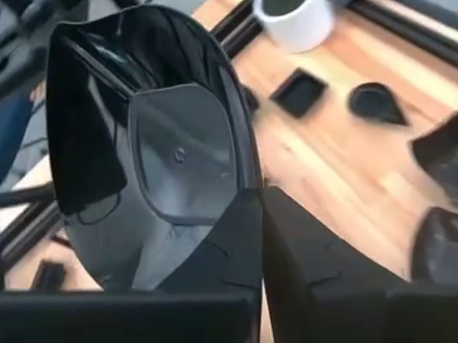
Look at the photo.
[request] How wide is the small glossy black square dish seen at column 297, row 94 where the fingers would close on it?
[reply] 6 centimeters
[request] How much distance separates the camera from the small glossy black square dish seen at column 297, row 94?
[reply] 55 centimeters
